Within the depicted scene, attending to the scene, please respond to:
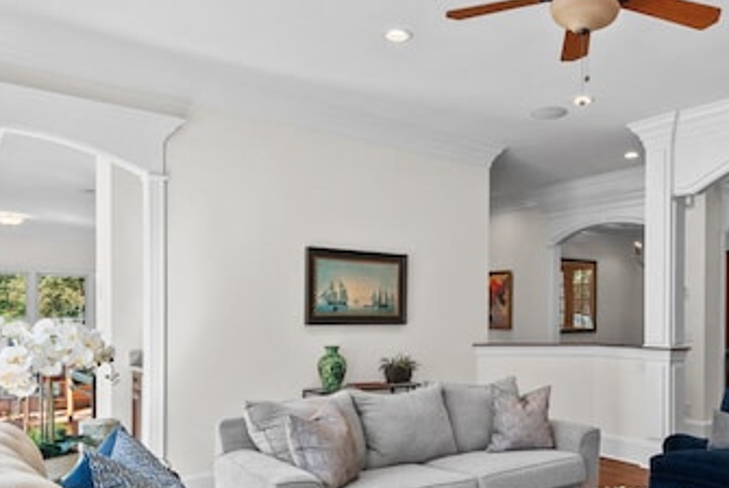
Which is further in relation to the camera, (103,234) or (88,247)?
(88,247)

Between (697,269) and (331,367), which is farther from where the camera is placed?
(697,269)

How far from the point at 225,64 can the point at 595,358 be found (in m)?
3.77

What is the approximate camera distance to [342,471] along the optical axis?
308 cm

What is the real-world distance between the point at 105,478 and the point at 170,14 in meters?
2.66

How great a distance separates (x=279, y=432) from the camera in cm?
320

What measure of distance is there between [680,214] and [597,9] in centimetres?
298

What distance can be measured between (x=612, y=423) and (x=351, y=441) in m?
3.16

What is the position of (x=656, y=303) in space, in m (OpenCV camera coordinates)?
(2.30, 0.47, 5.00)

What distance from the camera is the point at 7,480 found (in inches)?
56.6

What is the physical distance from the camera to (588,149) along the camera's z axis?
6.06m

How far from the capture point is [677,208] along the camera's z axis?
4.99m

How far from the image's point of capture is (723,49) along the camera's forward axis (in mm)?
3727

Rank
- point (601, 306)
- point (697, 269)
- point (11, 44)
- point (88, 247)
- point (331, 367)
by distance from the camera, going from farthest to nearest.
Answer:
point (88, 247) > point (601, 306) > point (697, 269) > point (331, 367) > point (11, 44)

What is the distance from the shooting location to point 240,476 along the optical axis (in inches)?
121

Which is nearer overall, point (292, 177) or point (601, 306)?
point (292, 177)

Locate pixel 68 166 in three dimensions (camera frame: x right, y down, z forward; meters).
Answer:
(-2.74, -0.68, 7.00)

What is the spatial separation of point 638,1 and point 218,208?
3002mm

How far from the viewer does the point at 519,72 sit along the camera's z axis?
4299 mm

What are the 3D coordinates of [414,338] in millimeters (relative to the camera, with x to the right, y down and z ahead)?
(426, 791, 5485)

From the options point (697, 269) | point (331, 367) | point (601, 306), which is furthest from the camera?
point (601, 306)

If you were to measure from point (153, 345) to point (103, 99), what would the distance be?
4.96 ft

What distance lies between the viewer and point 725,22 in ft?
11.2
